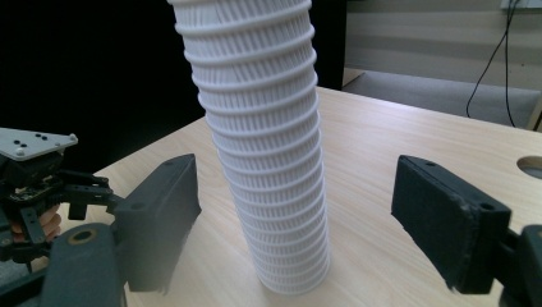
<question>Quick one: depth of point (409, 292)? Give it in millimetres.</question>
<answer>248</answer>
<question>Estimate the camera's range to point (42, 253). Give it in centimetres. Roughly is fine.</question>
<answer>25</answer>
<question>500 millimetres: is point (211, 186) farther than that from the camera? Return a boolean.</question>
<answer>false</answer>
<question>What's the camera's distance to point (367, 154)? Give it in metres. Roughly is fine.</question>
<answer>0.42</answer>
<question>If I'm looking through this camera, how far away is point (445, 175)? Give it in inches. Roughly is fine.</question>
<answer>3</answer>
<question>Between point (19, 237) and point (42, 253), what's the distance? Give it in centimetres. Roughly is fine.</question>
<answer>3</answer>
